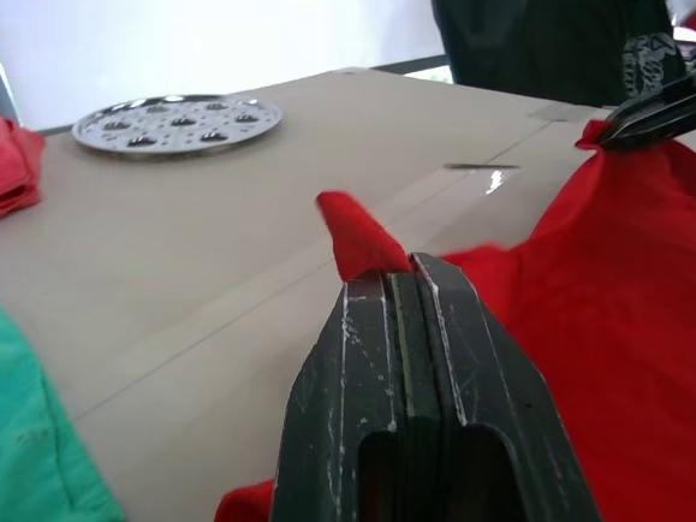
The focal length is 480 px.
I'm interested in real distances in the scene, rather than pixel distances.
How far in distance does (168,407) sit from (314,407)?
0.155 m

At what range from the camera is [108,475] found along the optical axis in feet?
0.548

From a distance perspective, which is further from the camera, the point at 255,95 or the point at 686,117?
the point at 255,95

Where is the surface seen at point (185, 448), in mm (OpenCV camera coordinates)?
(-60, 69, 175)

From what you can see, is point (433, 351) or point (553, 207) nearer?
point (433, 351)

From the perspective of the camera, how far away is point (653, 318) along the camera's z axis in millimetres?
219

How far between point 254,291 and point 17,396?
0.116 meters

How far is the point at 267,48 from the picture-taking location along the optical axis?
84.7cm

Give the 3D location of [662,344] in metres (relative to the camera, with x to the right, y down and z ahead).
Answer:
(0.141, 0.037, 0.208)

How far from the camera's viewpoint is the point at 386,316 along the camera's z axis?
0.070m

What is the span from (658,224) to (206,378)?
265 mm

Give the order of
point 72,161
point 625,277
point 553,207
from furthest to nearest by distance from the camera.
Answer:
point 72,161 → point 553,207 → point 625,277

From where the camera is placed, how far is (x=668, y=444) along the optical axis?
17.1cm

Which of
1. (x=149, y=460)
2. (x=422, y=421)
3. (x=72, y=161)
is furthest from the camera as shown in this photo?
(x=72, y=161)

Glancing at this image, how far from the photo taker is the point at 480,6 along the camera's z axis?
968 millimetres

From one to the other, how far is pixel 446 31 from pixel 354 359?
1092mm

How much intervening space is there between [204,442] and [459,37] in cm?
102.8

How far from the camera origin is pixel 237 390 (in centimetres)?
20.1

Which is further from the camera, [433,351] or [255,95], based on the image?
[255,95]

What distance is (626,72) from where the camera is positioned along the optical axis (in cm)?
98.2

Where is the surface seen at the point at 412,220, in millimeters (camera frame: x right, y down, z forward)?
(46, -28, 332)

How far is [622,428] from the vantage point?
0.582ft

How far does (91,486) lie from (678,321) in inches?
9.94
